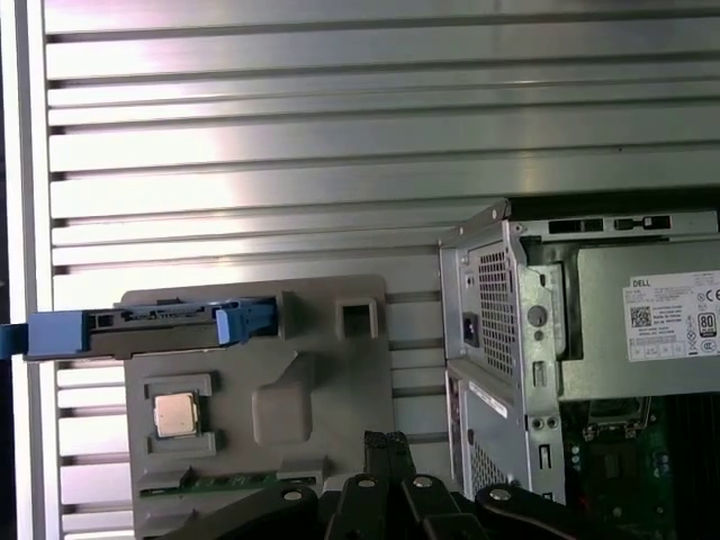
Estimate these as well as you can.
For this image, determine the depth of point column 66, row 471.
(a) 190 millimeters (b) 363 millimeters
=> b
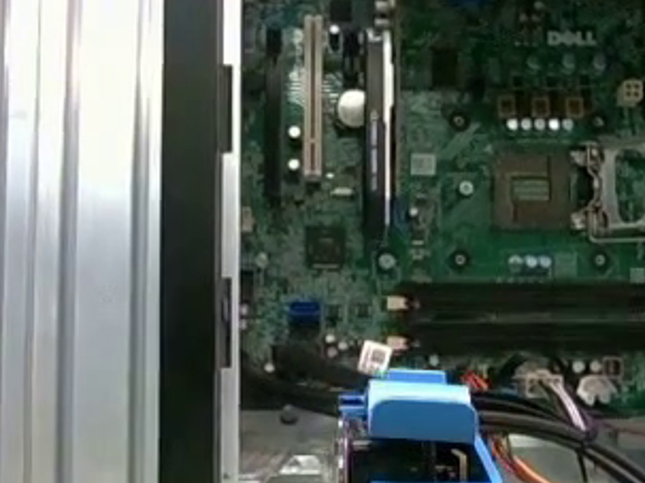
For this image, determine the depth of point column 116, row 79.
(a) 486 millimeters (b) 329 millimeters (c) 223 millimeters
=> a
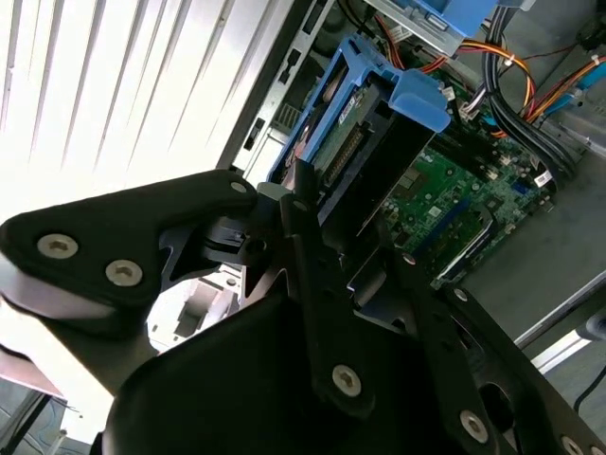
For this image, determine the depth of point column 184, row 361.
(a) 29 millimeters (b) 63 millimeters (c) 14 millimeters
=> b
